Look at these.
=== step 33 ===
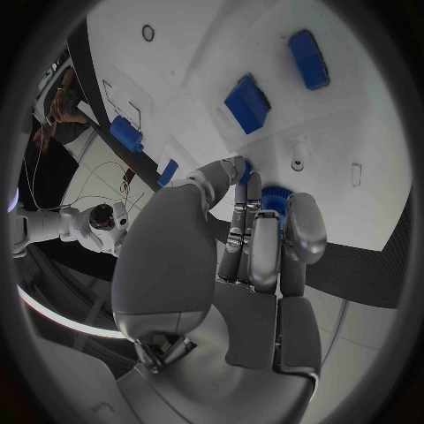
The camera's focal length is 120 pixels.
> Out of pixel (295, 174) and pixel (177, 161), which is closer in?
That's pixel (295, 174).
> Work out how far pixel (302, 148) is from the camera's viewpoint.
About 6.9 centimetres.
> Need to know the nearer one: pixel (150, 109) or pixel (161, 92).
That would be pixel (161, 92).
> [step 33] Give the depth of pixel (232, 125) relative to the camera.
8.3 centimetres from the camera.
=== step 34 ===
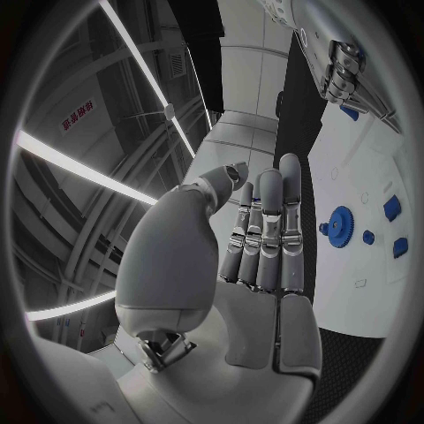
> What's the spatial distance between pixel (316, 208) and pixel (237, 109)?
Close to 221.3 centimetres.
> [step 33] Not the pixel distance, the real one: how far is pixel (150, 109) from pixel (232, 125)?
Estimated: 10.7 centimetres.
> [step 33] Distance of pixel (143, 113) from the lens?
Estimated at 10.8 centimetres.
